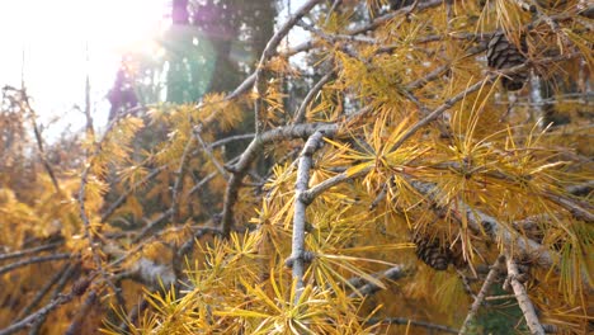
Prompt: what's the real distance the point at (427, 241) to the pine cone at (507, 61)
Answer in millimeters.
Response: 109 millimeters

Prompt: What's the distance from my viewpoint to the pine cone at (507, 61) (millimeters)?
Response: 328 millimeters

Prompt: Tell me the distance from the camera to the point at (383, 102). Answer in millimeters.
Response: 325 millimeters

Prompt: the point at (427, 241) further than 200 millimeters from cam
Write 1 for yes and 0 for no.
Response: 1

